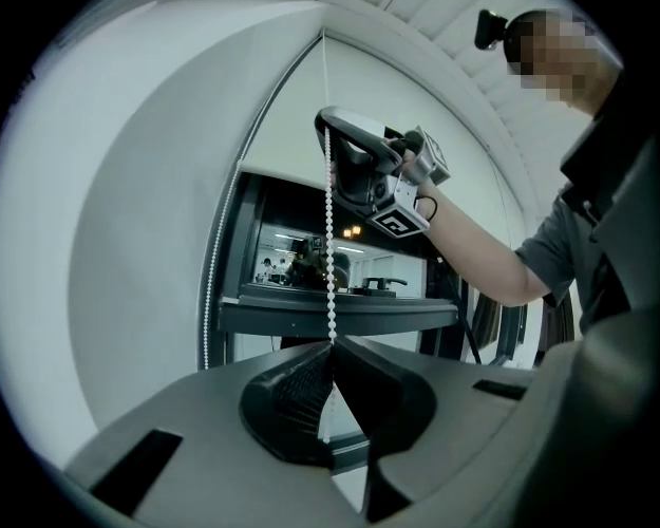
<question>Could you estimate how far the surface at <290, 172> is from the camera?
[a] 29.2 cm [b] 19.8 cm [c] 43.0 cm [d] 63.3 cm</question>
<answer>a</answer>
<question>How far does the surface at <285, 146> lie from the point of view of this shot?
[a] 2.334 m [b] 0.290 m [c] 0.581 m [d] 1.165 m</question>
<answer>b</answer>
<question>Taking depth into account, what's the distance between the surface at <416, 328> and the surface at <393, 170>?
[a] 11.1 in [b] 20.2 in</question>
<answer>b</answer>
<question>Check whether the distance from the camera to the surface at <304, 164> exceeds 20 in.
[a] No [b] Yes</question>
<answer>a</answer>
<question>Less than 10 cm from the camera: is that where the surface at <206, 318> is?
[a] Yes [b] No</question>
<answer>b</answer>
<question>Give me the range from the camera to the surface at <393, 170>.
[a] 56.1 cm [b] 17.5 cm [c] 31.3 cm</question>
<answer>b</answer>
